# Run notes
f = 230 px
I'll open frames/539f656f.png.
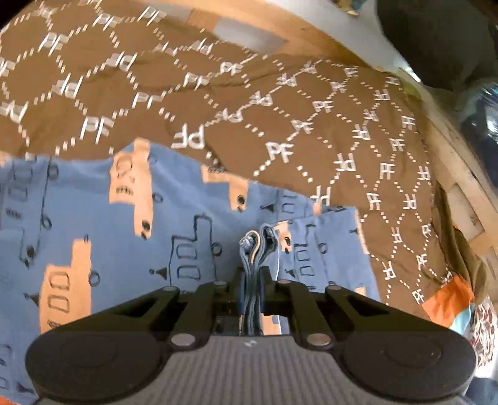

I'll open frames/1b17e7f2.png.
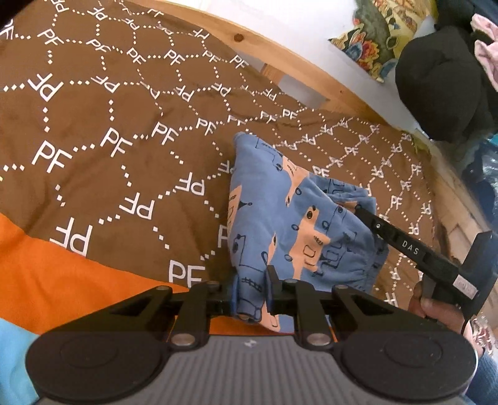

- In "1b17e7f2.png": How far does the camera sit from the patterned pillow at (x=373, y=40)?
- about 17.7 inches
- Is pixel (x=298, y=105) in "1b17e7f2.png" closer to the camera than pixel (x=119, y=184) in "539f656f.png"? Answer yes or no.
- no
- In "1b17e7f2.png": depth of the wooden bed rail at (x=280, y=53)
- about 16.4 inches
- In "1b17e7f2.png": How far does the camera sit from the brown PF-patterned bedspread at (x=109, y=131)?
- about 7.5 inches
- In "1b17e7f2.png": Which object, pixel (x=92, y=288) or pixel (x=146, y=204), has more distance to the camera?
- pixel (x=146, y=204)
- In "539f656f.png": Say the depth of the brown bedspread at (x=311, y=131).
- about 11.4 inches
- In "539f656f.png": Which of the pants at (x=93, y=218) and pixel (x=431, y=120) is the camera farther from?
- pixel (x=431, y=120)
